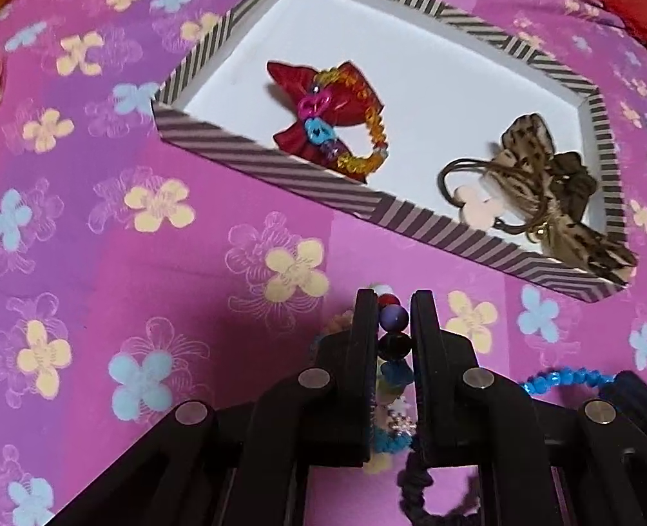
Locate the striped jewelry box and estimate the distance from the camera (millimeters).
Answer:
(281,168), 215 millimeters

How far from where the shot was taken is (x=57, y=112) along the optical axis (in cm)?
22.8

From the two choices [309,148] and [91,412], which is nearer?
[91,412]

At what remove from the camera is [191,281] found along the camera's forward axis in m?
0.21

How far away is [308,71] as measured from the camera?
0.25 metres

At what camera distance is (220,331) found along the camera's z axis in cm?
20.2

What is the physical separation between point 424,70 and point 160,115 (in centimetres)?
21.7

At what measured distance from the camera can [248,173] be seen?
0.763 feet

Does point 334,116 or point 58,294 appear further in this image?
point 334,116

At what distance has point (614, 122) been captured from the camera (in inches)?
13.47

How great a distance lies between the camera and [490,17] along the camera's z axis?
35.9 cm

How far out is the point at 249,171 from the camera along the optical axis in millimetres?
230

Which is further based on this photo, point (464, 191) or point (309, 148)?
point (464, 191)

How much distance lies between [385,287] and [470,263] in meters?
0.06

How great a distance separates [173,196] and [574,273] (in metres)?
0.25

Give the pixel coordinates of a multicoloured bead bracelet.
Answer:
(394, 345)

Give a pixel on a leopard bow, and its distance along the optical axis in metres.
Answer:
[545,168], 0.235 metres

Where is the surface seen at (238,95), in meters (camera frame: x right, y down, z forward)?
(-0.062, -0.113, 0.256)

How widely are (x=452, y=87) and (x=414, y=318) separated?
265mm

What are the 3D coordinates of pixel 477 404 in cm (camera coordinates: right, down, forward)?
(2.9, 2.9, 7.2)
